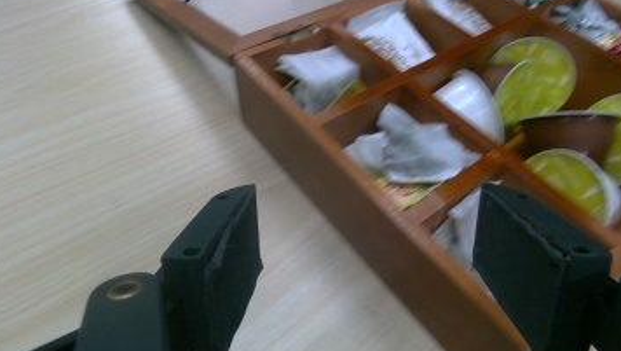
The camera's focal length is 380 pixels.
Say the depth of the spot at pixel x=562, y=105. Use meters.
0.254 meters.
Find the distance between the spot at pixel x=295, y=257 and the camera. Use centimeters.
19.1 centimeters.
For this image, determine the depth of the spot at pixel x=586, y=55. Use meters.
0.232 meters.
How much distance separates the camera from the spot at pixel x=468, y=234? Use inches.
6.2 inches.
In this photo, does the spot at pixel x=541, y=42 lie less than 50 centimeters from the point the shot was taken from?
Yes.
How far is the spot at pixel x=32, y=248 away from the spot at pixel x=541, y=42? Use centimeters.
30.2 centimeters.
